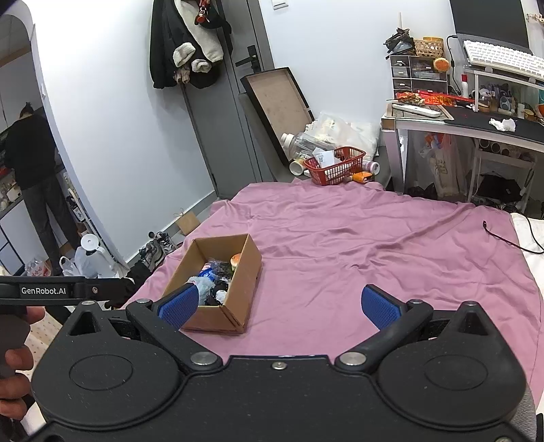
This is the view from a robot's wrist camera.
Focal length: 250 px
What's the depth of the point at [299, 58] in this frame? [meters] 1.03
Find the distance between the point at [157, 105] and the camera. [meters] 1.39
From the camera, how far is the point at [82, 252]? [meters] 1.29
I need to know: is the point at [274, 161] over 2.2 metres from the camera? no
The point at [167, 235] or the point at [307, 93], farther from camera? point at [167, 235]
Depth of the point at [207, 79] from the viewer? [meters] 1.26
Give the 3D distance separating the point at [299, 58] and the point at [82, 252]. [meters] 1.72
